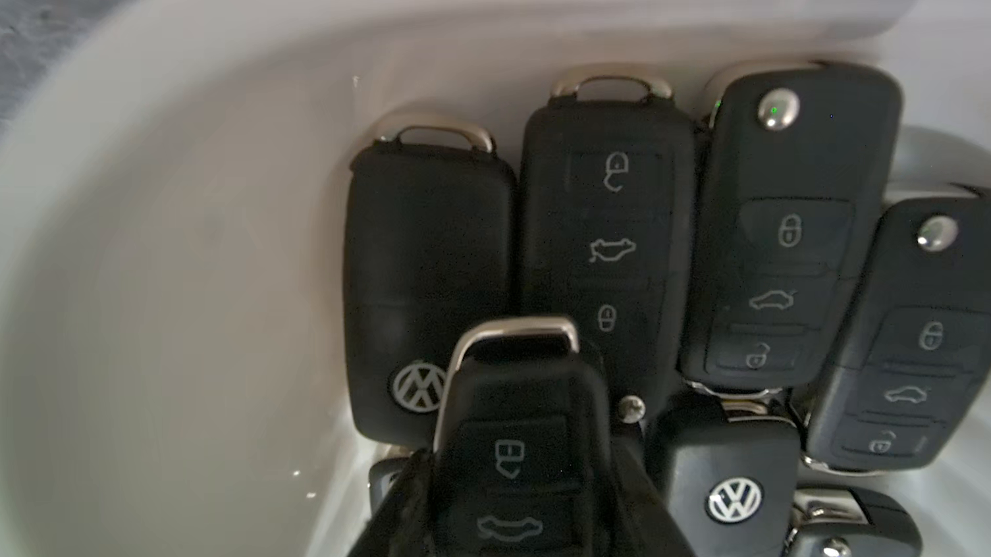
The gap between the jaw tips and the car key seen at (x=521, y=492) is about 2.4 centimeters.
